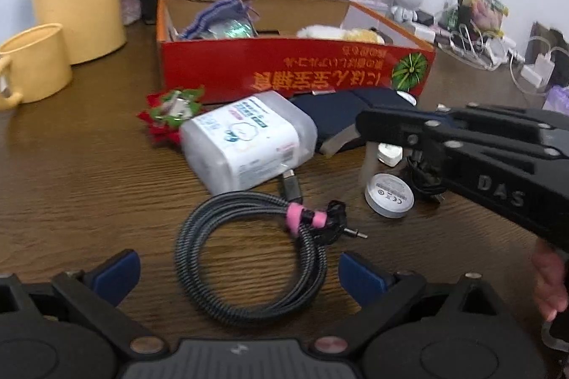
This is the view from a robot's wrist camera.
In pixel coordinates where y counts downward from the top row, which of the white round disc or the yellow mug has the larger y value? the white round disc
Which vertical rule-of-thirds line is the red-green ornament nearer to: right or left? left
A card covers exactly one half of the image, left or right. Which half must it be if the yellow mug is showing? right
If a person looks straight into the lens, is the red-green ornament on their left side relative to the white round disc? no
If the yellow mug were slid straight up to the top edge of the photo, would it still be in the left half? yes
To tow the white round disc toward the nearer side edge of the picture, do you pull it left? no
